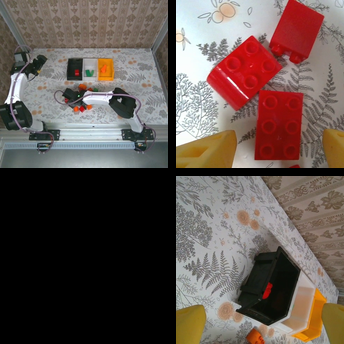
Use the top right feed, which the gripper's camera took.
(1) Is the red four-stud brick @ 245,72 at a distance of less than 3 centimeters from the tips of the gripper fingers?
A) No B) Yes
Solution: A
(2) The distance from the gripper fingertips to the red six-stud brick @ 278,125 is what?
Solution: 0.7 centimeters
